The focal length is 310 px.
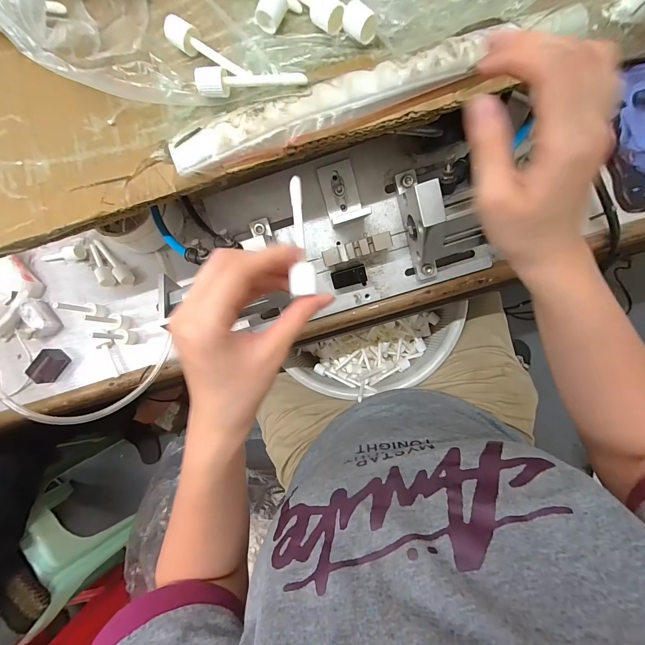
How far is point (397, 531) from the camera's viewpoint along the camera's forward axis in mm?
195

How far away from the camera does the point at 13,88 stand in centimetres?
28.0

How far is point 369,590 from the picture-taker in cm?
18.1

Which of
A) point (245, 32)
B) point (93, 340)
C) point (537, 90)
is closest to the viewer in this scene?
point (537, 90)

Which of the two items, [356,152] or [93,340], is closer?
[356,152]

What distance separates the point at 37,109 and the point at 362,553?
1.445ft

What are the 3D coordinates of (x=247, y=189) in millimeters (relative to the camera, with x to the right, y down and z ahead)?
(-78, -140, 324)

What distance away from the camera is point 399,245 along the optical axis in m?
0.34

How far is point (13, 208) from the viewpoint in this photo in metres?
0.27

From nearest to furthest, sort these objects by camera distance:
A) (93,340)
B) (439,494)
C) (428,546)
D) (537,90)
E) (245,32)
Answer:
(537,90), (428,546), (439,494), (245,32), (93,340)

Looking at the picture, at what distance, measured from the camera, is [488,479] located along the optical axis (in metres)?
0.21

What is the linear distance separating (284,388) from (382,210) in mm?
335

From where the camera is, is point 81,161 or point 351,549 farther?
point 81,161

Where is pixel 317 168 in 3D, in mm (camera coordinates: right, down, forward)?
(-5, -156, 315)

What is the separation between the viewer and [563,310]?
21.9cm

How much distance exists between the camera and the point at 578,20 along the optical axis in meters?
0.21

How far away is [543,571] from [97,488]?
151.3 cm

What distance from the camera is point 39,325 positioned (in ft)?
1.27

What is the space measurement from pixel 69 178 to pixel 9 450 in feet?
2.18

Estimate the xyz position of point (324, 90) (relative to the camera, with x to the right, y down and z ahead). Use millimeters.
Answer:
(2, -167, 222)

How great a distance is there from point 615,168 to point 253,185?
0.40 m

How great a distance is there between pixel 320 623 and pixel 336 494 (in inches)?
2.97
